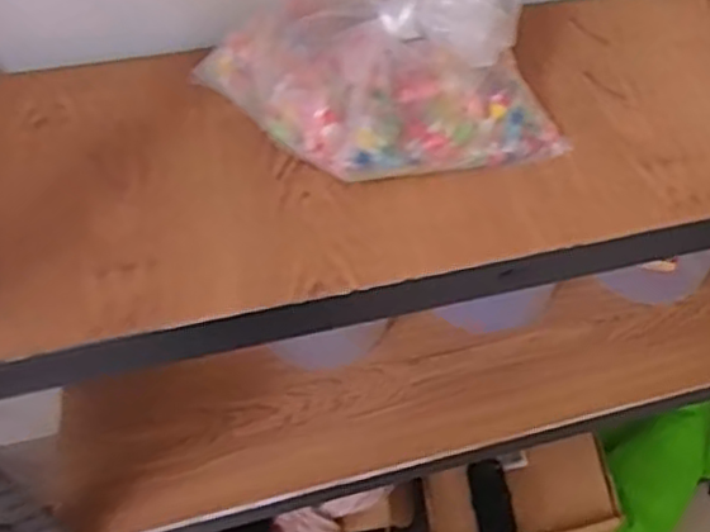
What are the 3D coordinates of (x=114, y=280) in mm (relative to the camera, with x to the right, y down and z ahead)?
(-169, 7, 620)

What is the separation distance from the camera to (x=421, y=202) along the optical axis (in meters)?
0.63

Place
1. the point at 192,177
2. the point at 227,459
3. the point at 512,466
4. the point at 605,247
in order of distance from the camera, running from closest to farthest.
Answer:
the point at 605,247 < the point at 192,177 < the point at 227,459 < the point at 512,466

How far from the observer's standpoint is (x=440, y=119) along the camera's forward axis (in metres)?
0.61

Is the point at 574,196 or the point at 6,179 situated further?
the point at 6,179

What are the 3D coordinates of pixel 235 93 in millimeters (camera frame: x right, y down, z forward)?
(-99, -151, 697)

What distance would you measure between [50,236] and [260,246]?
0.16 m

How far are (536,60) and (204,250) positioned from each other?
0.36 m

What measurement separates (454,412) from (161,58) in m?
0.50

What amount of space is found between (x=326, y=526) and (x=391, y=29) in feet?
2.50

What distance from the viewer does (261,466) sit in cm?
91.0

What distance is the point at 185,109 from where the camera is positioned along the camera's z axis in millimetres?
722

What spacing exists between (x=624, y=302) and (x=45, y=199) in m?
0.67

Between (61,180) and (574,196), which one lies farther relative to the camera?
(61,180)

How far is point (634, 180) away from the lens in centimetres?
63.7

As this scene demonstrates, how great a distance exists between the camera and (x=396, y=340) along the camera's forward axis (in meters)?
0.99

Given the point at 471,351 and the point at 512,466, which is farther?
the point at 512,466

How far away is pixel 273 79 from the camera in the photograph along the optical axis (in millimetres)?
628

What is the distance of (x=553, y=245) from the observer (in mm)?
605

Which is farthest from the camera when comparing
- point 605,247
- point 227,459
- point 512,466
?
point 512,466

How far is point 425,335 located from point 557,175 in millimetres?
385

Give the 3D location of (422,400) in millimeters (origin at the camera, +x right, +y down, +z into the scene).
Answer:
(85, 156, 947)

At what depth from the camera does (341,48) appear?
2.058 feet
